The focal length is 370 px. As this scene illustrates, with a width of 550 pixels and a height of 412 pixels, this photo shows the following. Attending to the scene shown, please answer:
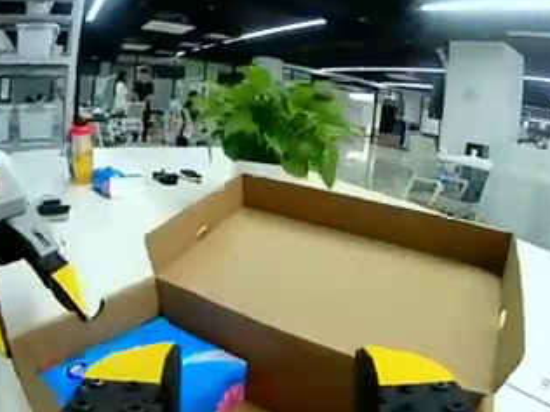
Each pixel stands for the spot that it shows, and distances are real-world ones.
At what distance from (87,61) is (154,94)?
1239mm

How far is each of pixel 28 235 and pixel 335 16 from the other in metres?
4.963

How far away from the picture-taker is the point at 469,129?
15.670 feet

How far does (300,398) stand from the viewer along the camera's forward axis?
262mm

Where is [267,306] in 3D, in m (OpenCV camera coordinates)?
(-0.006, 0.080, 0.282)

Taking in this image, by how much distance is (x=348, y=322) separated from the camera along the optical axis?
260 millimetres

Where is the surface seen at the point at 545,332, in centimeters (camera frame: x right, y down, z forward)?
(39.0, 18.8, 39.8)

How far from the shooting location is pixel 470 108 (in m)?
4.716

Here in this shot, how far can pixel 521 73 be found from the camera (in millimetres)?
4438

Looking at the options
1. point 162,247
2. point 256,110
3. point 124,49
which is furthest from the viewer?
point 124,49

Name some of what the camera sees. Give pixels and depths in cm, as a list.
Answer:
- box (364, 282): 30.1 cm
- bottle (80, 152): 91.0 cm
- blue pack (199, 383): 24.0 cm
- plant (268, 126): 72.7 cm

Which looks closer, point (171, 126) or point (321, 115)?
point (321, 115)

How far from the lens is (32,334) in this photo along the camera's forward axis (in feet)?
0.676

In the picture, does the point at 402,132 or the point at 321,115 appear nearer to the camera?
the point at 321,115

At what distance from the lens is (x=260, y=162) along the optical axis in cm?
75.2

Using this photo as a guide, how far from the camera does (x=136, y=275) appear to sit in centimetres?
49.4

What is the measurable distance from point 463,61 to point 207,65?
151.83 inches

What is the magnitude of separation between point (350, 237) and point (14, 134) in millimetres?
2360
